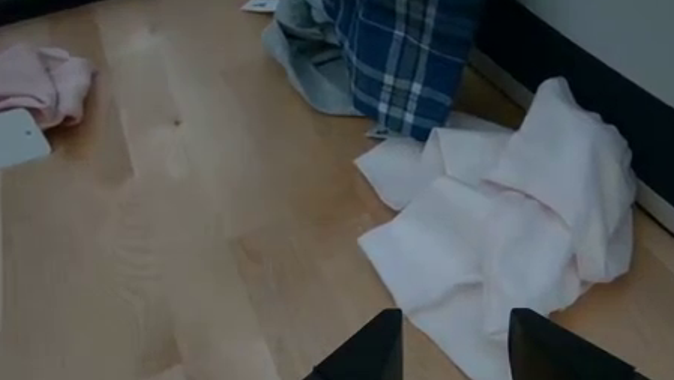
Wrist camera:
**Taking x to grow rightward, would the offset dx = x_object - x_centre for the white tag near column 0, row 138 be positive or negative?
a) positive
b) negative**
b) negative

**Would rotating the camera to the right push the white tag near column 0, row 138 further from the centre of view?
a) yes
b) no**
a) yes

